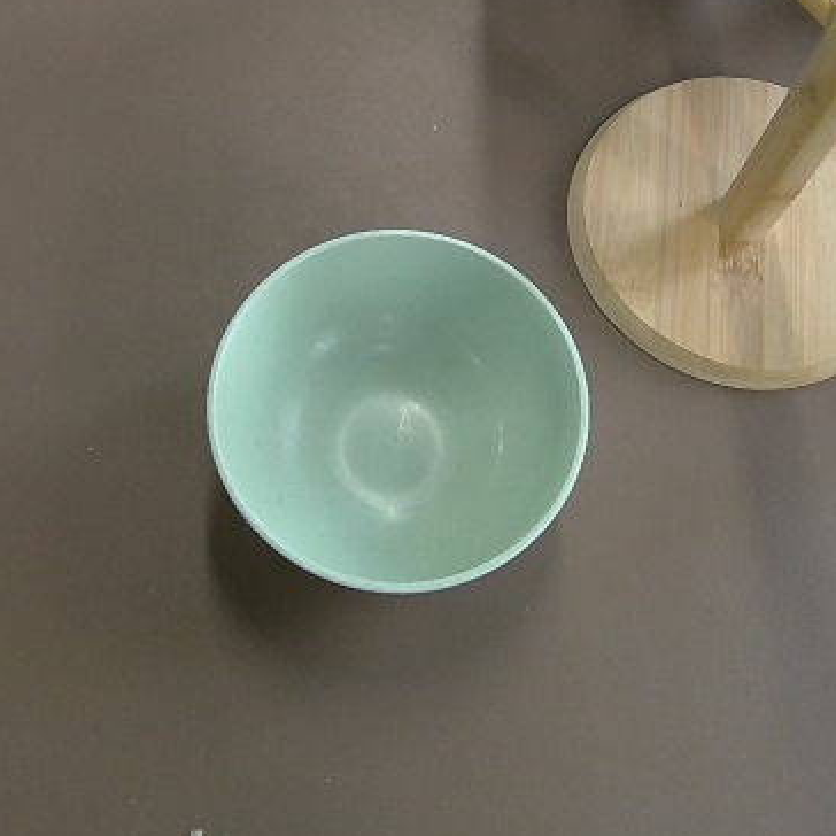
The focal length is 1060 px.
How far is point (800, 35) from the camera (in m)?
0.52
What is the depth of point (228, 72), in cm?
49.7
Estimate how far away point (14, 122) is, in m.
0.48
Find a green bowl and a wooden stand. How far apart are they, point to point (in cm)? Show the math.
Green bowl: pixel (400, 412), depth: about 41.8 cm
Wooden stand: pixel (742, 230), depth: about 44.4 cm
Gap across the image: about 16.1 cm
Depth gap = 44.4 - 41.8 = 2.6 cm
Straight-line distance = sqrt(gap across the image^2 + depth gap^2) = sqrt(16.1^2 + 2.6^2) = 16.3 cm
